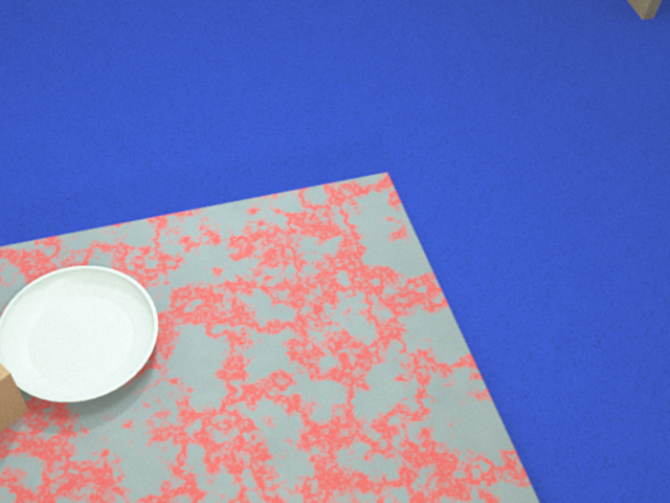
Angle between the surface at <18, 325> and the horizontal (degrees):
30 deg
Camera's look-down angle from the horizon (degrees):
54 deg
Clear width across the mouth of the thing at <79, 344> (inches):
6.7in
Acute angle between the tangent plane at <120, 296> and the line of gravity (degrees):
63 deg
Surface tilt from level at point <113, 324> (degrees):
0 deg
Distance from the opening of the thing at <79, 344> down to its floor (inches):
0.8in
